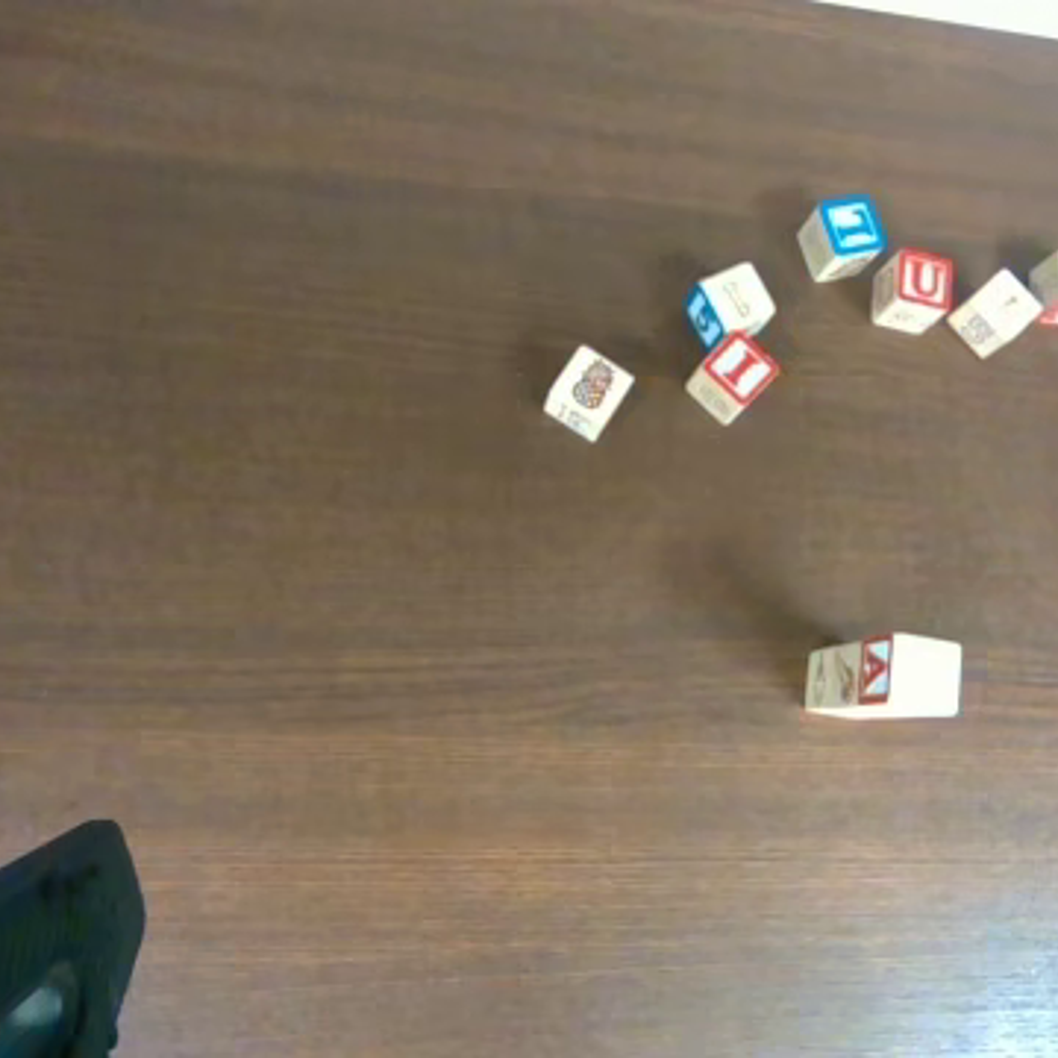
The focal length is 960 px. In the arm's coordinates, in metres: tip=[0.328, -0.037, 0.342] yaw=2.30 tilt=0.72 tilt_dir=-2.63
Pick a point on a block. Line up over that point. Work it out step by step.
Block: pixel (889, 677)
Where the gripper would land: (467, 788)
Offset right in the picture ≈ 0.166 m
Offset up in the picture ≈ 0.046 m
Picture right, in the arm's axes = (cos(yaw), sin(yaw)) = (cos(2.30), sin(2.30)) = (-0.666, 0.746)
Picture up, in the arm's axes = (-sin(yaw), cos(yaw)) = (-0.746, -0.666)
Move = offset right · picture right + offset up · picture up = 0.166 · (-0.666, 0.746) + 0.046 · (-0.746, -0.666) = (-0.145, 0.093) m
New position = tip + move = (0.328, -0.037) + (-0.145, 0.093) = (0.183, 0.056) m
Distance to move = √((-0.145)² + 0.093²) = 0.172 m
Lined up already (within 0.02 m)? 0.172 ≥ 0.02, so no
